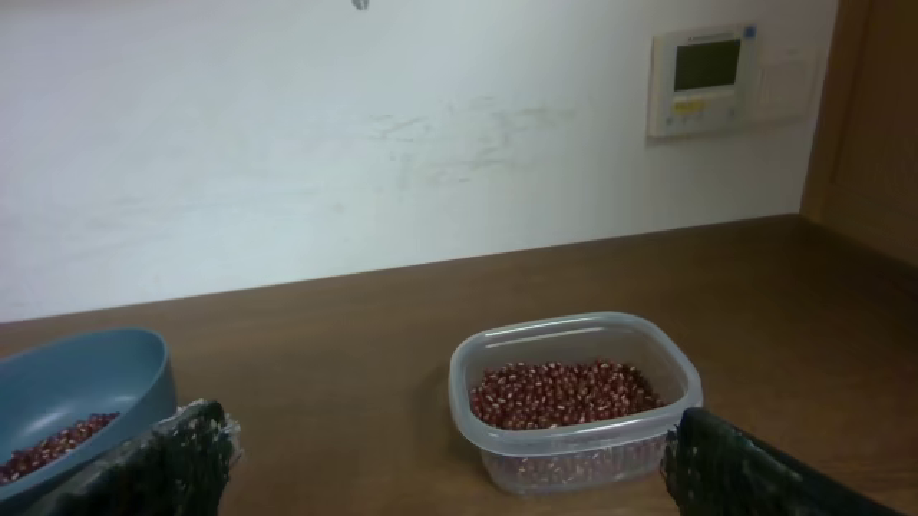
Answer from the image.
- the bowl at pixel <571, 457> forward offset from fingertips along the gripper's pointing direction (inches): 5.6
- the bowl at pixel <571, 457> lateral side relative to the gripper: right
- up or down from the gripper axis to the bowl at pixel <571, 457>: down
